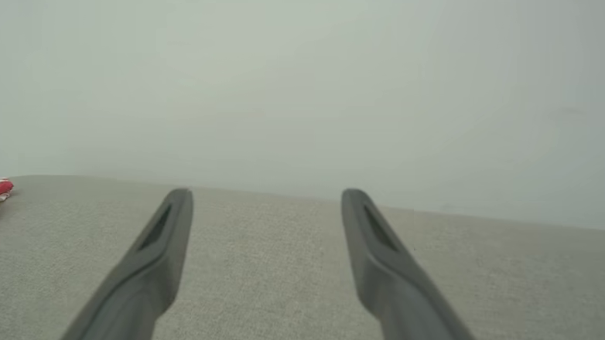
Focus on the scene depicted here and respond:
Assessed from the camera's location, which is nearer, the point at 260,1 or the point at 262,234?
the point at 262,234

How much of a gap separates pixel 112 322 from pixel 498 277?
0.33 m

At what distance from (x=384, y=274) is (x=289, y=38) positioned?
560 mm

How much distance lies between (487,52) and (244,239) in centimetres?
41.3

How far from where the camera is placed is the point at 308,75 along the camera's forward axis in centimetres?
60.6

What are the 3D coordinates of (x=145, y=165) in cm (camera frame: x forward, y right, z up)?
(76.9, -33.0, 1.0)

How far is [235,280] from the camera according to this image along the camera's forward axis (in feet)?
1.05

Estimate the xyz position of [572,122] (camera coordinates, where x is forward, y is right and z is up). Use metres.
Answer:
(0.539, 0.363, 0.064)

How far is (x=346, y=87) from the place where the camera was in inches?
23.54

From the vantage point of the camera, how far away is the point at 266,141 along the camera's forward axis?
0.67 meters

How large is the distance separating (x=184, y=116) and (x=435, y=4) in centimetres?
45.1

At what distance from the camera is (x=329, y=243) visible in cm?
37.3

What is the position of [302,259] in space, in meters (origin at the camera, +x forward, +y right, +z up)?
(0.347, 0.000, -0.082)

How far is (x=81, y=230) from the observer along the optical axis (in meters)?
0.41

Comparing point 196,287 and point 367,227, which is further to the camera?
point 196,287

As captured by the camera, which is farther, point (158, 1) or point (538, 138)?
point (158, 1)

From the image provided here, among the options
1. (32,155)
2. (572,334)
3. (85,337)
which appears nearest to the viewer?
(85,337)

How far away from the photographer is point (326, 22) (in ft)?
1.86

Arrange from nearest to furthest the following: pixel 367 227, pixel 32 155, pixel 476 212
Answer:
pixel 367 227 < pixel 476 212 < pixel 32 155

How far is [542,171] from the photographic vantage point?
1.876 feet

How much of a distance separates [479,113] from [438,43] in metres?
0.12

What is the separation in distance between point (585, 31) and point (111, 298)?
2.001 feet

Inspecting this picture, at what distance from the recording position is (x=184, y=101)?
0.69 m
